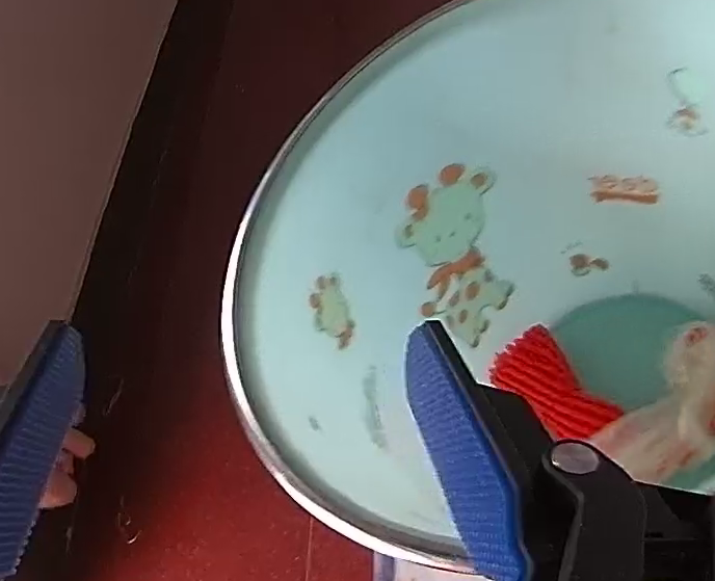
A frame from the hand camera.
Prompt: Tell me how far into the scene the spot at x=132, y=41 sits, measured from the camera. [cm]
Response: Roughly 152.9 cm from the viewpoint.

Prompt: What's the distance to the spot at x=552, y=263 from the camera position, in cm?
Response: Maybe 36.4 cm.

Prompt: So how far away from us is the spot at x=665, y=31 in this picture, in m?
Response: It's 0.218 m away.

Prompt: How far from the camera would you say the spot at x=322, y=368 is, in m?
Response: The spot at x=322, y=368 sits about 0.254 m away.

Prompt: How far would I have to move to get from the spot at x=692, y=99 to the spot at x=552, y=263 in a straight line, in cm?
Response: The distance is about 14.4 cm.

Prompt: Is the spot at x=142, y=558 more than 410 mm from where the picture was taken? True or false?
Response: True

